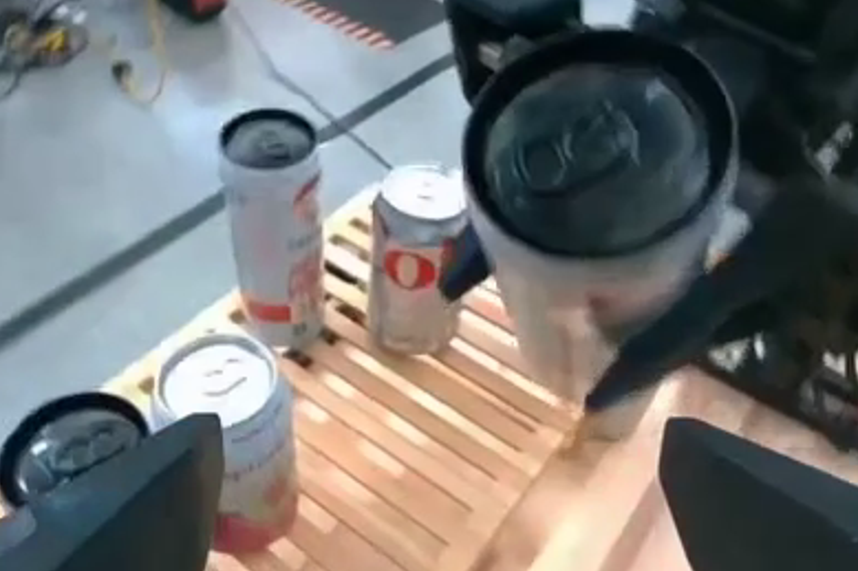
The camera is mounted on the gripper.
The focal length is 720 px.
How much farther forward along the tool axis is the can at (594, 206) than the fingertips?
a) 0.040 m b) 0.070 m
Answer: b
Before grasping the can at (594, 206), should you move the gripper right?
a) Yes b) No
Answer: a
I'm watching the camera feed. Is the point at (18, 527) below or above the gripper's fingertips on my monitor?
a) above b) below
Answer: b
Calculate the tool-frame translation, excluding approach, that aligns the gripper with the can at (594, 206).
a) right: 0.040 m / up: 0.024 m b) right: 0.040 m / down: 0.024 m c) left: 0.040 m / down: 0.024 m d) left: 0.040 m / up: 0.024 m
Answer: a
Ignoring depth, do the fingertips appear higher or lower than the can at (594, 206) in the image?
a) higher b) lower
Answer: b
